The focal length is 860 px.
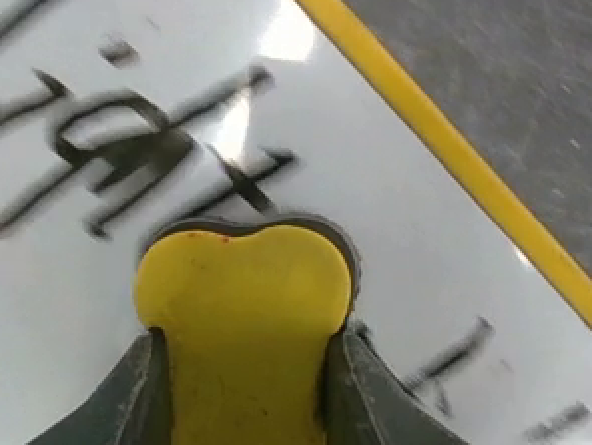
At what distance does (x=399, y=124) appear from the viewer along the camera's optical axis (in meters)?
0.152

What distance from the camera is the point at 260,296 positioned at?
0.140 meters

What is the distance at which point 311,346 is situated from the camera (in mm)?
140

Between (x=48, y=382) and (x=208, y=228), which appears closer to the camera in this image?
(x=208, y=228)

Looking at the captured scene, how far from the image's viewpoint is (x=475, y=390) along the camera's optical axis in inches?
6.38

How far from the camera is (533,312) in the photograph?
0.518ft

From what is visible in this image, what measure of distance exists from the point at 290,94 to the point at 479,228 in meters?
0.041

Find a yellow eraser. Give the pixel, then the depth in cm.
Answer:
(244, 292), 13.9 cm

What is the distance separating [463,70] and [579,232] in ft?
0.283

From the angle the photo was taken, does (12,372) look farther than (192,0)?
Yes

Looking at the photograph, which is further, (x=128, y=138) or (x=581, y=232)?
(x=581, y=232)

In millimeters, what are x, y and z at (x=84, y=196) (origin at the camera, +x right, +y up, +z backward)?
(-40, 5, -160)

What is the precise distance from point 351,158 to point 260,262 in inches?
1.09

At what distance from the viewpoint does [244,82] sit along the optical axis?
0.152 meters

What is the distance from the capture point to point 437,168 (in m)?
0.153

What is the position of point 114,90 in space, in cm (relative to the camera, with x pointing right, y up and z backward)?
(-3.3, 2.4, -15.4)

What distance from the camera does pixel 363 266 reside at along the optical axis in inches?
6.23
